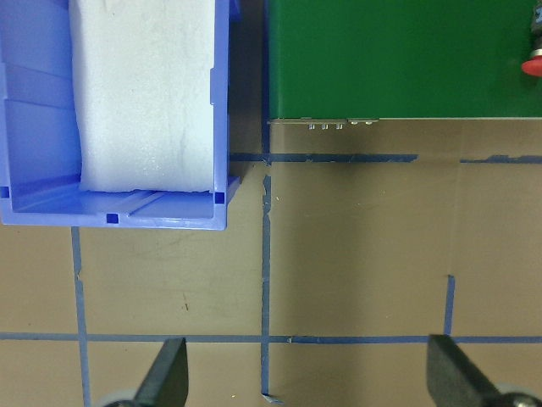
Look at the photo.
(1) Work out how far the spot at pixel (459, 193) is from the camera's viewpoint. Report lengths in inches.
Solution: Maybe 19.5 in.
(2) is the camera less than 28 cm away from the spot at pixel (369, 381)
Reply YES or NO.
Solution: NO.
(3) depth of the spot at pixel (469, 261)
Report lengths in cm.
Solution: Maybe 51.5 cm.
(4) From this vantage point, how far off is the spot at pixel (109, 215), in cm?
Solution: Maybe 35.3 cm.
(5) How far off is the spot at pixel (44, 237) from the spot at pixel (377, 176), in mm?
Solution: About 424 mm, straight-line.
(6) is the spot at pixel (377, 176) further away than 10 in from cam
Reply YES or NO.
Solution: YES.
